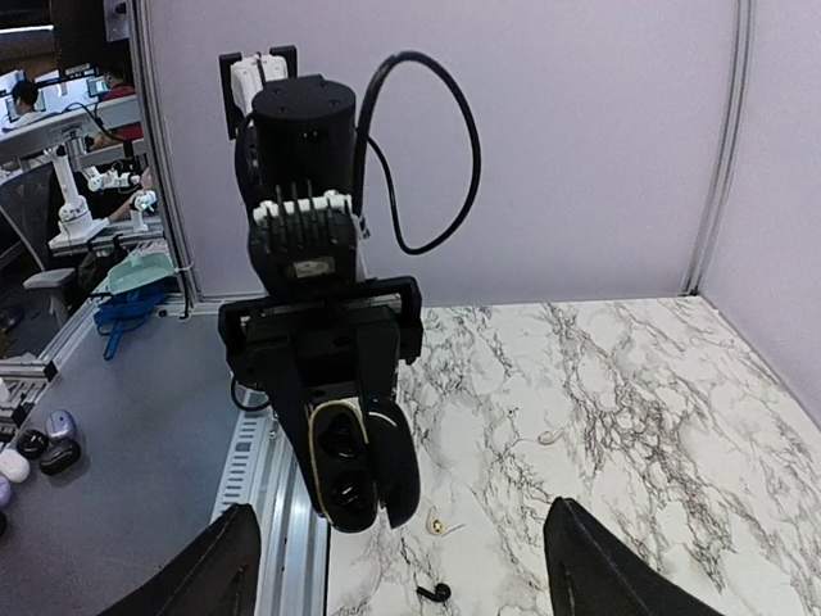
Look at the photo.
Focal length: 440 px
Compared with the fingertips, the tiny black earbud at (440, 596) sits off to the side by 3.6 centimeters to the right.
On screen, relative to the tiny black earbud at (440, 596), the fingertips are higher.
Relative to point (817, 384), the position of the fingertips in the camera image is lower.
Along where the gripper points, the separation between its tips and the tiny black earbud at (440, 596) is 12.7 centimeters.
